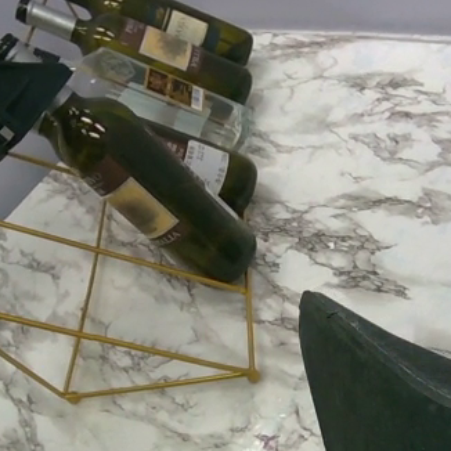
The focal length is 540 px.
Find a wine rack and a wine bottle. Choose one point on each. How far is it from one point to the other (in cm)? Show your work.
Wine rack: at (217, 371), depth ≈ 49.5 cm
Wine bottle: at (94, 134), depth ≈ 43.2 cm
Offset across the image ≈ 22.9 cm
Depth offset = 49.5 - 43.2 = 6.3 cm
Total distance = √(offset across the image² + depth offset²) = √(22.9² + 6.3²) = 23.8 cm
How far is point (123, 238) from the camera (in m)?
0.66
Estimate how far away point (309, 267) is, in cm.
52.1
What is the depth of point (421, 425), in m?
0.08
